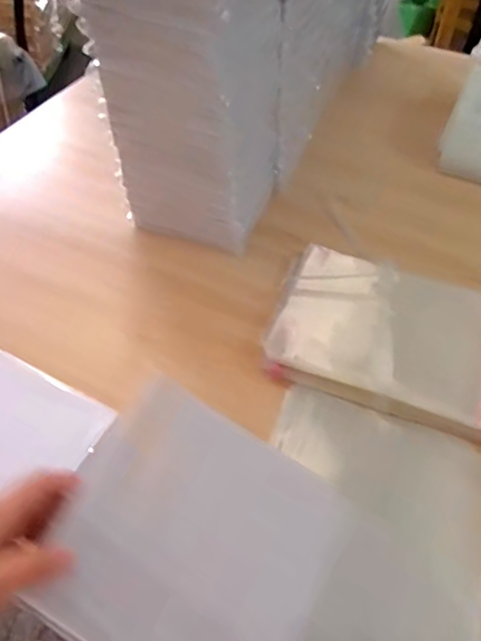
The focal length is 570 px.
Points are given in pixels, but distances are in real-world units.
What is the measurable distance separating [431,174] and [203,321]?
43.9 cm

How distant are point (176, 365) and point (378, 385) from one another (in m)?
0.220

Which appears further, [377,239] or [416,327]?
[377,239]

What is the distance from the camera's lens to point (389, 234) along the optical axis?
2.603 ft

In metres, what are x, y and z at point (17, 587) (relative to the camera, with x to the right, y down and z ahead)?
(-0.121, 0.143, 0.320)

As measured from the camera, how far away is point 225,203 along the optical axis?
0.655m

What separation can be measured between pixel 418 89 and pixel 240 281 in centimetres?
76.0

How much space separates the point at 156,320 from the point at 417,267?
355mm

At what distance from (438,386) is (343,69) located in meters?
0.668

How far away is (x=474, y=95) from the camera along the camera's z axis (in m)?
0.905

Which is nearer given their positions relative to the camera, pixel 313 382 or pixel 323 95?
pixel 313 382

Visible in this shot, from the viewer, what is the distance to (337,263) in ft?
2.342

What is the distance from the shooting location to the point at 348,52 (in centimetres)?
98.1

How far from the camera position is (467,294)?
0.677m

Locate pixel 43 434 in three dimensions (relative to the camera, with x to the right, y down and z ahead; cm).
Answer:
(-17.6, 10.0, 51.4)

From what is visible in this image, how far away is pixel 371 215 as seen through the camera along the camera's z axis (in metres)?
0.806

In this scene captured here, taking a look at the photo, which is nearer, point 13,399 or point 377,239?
point 13,399

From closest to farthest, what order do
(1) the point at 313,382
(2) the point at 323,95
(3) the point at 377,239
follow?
(1) the point at 313,382 → (3) the point at 377,239 → (2) the point at 323,95

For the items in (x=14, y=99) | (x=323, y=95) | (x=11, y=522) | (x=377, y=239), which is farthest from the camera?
(x=14, y=99)

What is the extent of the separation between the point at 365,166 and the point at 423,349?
0.338 metres

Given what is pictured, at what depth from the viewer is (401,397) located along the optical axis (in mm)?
594

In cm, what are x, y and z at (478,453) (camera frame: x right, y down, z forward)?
(23.0, 12.6, 57.5)

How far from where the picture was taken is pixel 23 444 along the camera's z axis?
508 millimetres
